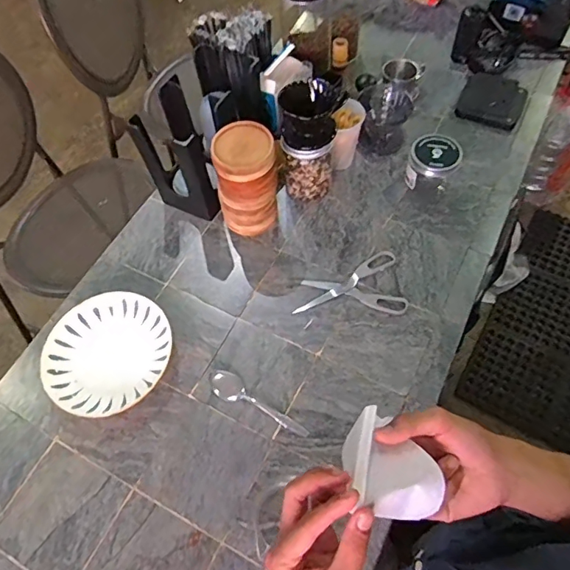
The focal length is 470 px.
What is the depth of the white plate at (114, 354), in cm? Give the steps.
Edge pixels: (40, 356), (171, 355)
Real size parallel to the image plane ≈ 20.9 cm
Apparent size = √((171 - 40)² + (356 - 355)²) = 131 px
Distance from the camera = focal length · real size / apparent size = 470 · 20.9 / 131 = 75.0 cm
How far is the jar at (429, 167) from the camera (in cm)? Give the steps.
Edge pixels: (407, 161), (461, 161)
Real size parallel to the image plane ≈ 10.0 cm
Apparent size = 461 - 407 = 54 px
Distance from the camera = focal length · real size / apparent size = 470 · 10.0 / 54 = 87.0 cm
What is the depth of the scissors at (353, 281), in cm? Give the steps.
Edge pixels: (294, 310), (405, 311)
Real size parallel to the image plane ≈ 18.9 cm
Apparent size = √((405 - 294)² + (311 - 310)²) = 111 px
Distance from the camera = focal length · real size / apparent size = 470 · 18.9 / 111 = 80.0 cm
